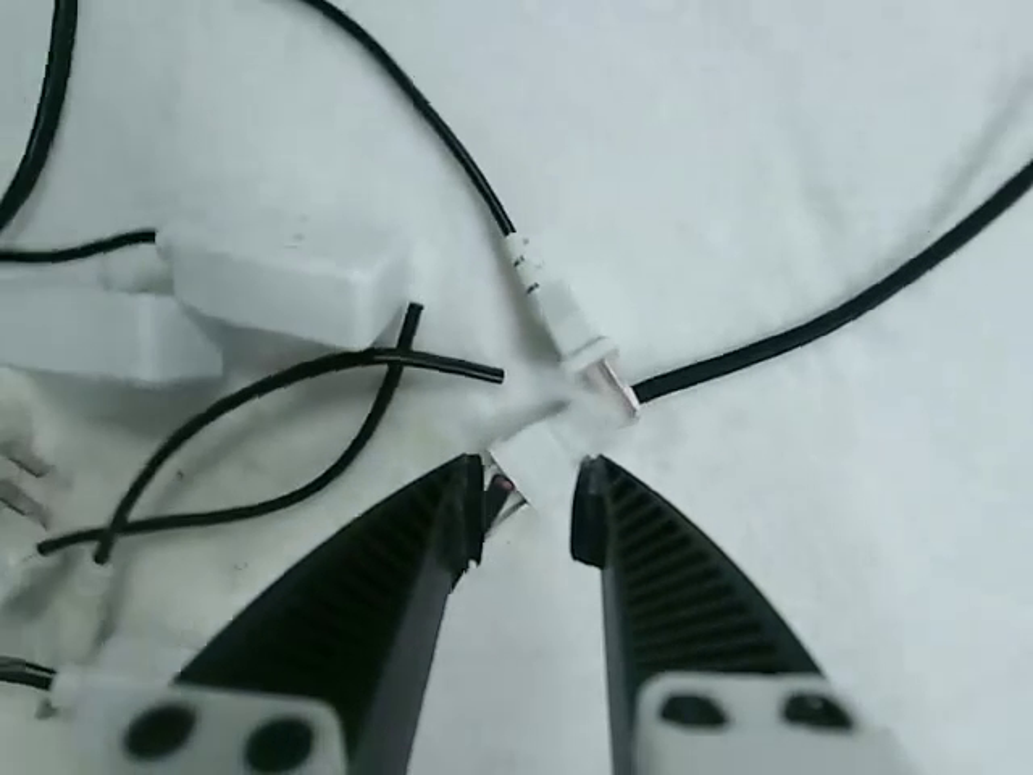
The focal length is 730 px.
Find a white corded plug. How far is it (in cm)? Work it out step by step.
Location: (586, 351)
Endpoints: (505, 248), (635, 415)
Size in the image = √((635 - 505)² + (415 - 248)²) = 212 px
Actual size ≈ 5.3 cm
Distance = focal length × actual size / size in the image = 730 × 5.3 / 212 = 18.2 cm
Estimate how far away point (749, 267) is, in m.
0.176
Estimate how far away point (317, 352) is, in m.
0.193
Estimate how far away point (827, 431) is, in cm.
17.8
